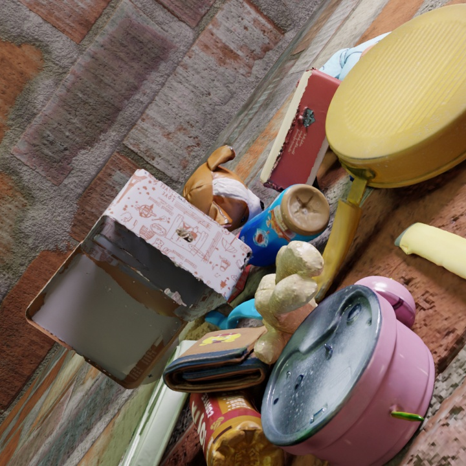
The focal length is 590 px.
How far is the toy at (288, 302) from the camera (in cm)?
48.8
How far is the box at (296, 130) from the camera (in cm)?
80.2
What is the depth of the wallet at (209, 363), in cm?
54.9
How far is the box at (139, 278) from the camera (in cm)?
75.2
